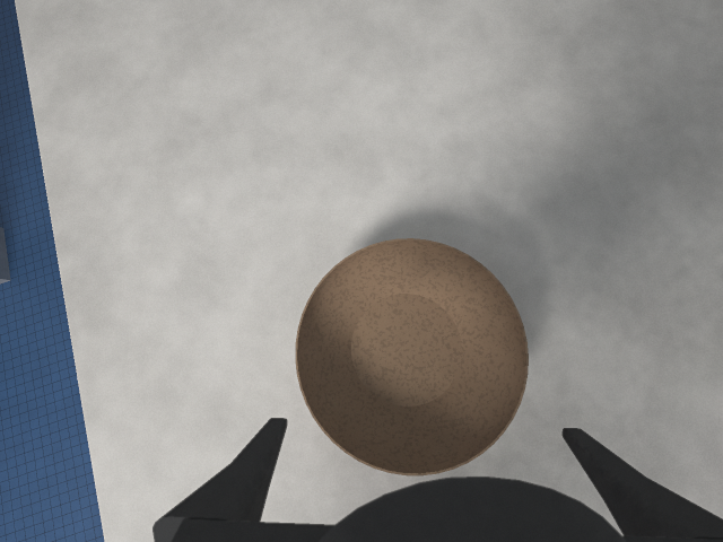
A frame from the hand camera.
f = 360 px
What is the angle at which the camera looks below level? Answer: 79°
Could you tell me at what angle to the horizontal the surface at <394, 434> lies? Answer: 44°
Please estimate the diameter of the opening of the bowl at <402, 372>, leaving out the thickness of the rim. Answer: 11.6 centimeters
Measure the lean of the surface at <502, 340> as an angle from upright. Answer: 37°
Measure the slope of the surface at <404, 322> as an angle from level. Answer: 0°
